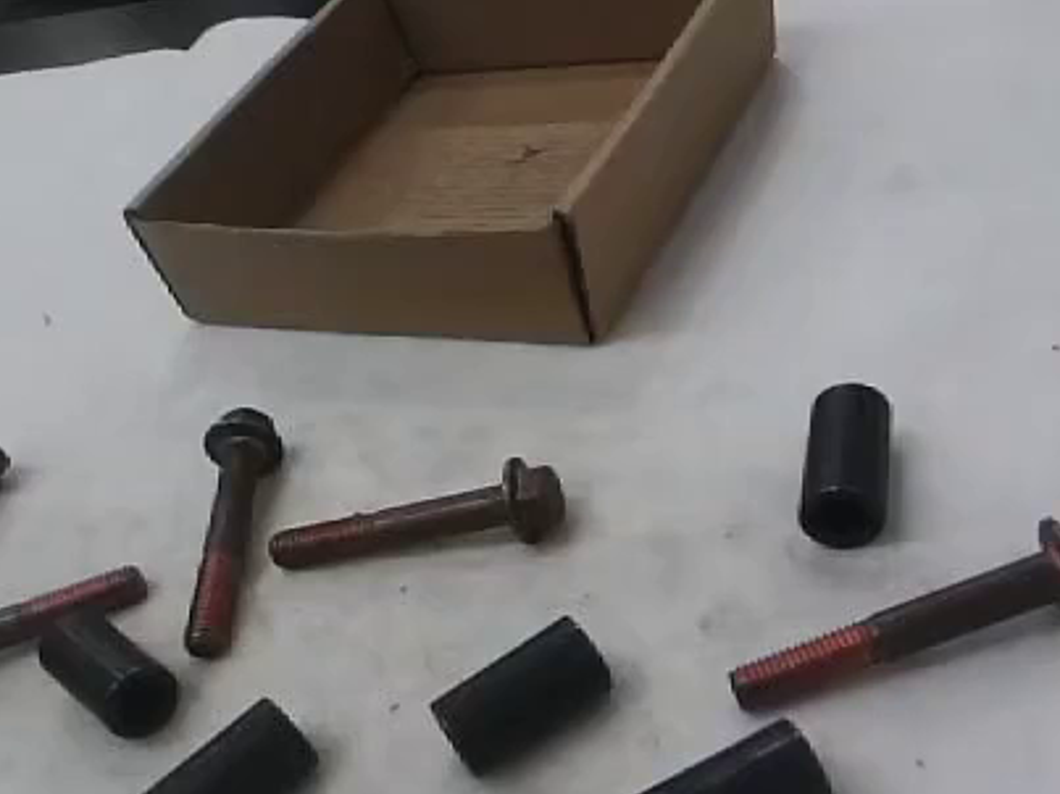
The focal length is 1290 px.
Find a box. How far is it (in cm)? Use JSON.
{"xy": [448, 164], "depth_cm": 43.6}
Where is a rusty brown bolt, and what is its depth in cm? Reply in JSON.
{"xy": [243, 443], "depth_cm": 34.0}
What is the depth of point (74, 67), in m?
0.605
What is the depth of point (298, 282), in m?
0.376
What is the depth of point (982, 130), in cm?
36.8
